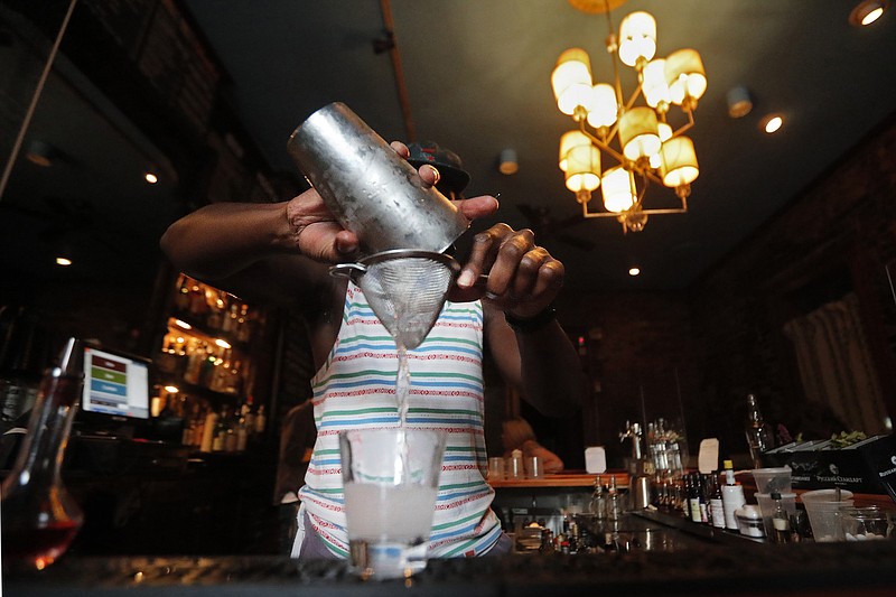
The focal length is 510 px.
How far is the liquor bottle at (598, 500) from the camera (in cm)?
284.4
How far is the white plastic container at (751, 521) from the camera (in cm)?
180.0
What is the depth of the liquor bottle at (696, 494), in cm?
236.2
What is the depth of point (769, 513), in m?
1.748
